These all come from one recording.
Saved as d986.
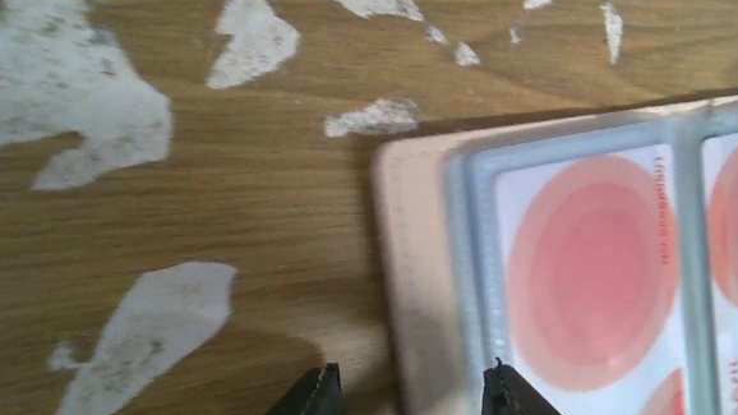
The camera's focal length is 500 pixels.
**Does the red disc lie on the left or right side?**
right

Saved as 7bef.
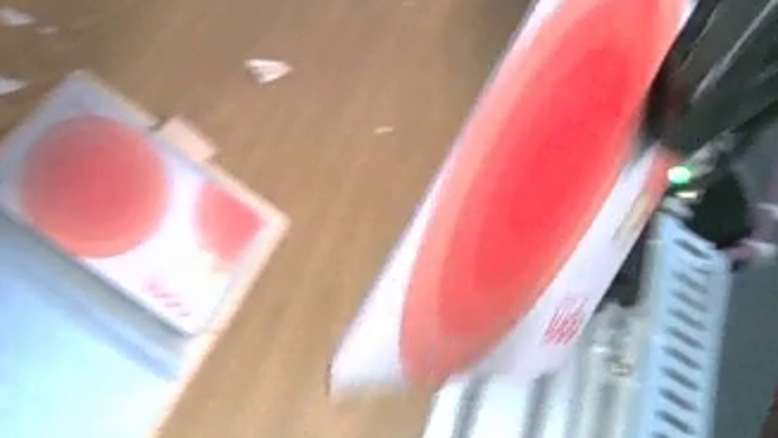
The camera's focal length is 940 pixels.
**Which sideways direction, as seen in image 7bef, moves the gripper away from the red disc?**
right

